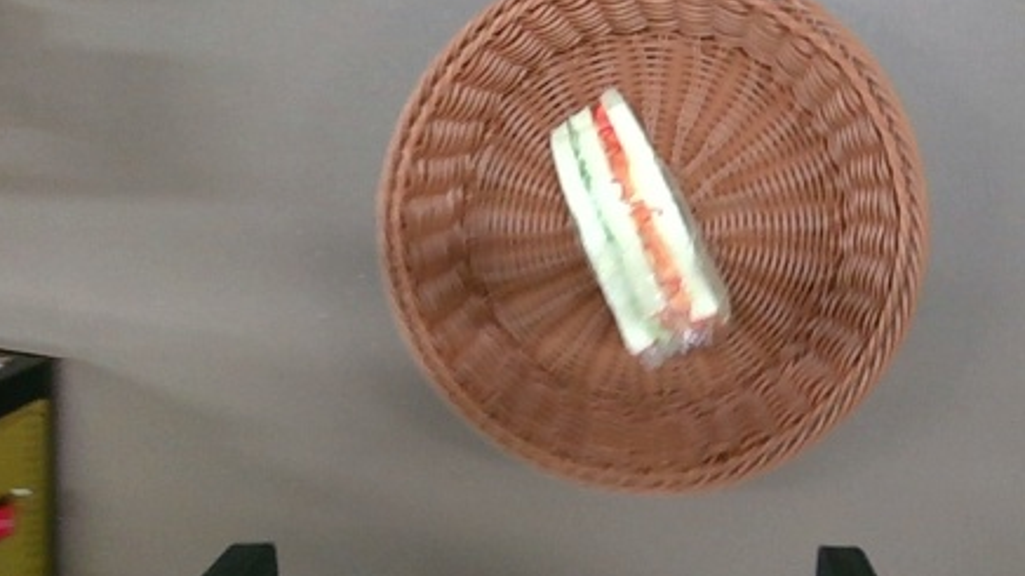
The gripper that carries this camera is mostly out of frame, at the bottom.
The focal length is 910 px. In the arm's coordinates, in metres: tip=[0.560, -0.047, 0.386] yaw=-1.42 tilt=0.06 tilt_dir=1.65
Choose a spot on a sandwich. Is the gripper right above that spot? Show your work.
Sandwich: at (635, 226)
Spot straight below the gripper: (627, 284)
Error right in the image ≈ 0.003 m
Error up in the image ≈ 0.025 m
Image right, in the arm's axes = (cos(yaw), sin(yaw)) = (cos(-1.42), sin(-1.42)) = (0.150, -0.989)
Image up, in the arm's axes = (-sin(yaw), cos(yaw)) = (0.989, 0.150)
Move = error right × image right + error up × image up = 0.003 × (0.150, -0.989) + 0.025 × (0.989, 0.150) = (0.025, 0.001) m
Goal = tip + move = (0.560, -0.047) + (0.025, 0.001) = (0.585, -0.046) m
Length of the move = √(0.025² + 0.001²) = 0.025 m
Lined up (within 0.02 m)? 0.025 ≥ 0.02, so no
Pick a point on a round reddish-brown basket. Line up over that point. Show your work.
Round reddish-brown basket: at (454, 325)
Spot straight below the gripper: (627, 284)
Error right in the image ≈ -0.105 m
Error up in the image ≈ -0.040 m
Image right, in the arm's axes = (cos(yaw), sin(yaw)) = (cos(-1.42), sin(-1.42)) = (0.150, -0.989)
Image up, in the arm's axes = (-sin(yaw), cos(yaw)) = (0.989, 0.150)
Move = error right × image right + error up × image up = -0.105 × (0.150, -0.989) + (-0.040) × (0.989, 0.150) = (-0.055, 0.098) m
Goal = tip + move = (0.560, -0.047) + (-0.055, 0.098) = (0.505, 0.051) m
Length of the move = √((-0.055)² + 0.098²) = 0.112 m
Lined up already (within 0.02 m)? 0.112 ≥ 0.02, so no
